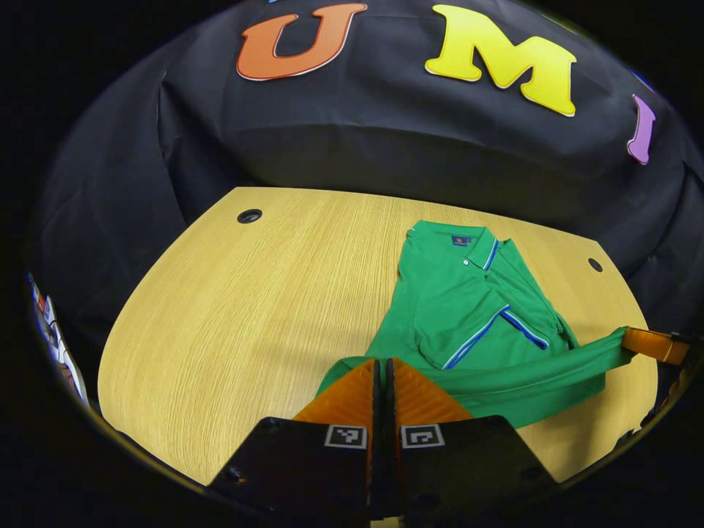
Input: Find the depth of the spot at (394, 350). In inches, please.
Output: Approximately 8.8in.
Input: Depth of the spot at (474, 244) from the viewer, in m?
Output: 0.366m.
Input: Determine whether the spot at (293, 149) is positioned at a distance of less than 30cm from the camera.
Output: No.
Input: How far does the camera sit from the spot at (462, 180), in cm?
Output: Its depth is about 42.7cm.
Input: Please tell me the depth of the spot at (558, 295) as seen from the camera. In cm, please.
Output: 27.6cm from the camera.
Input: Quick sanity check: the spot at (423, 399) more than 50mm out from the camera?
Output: Yes.
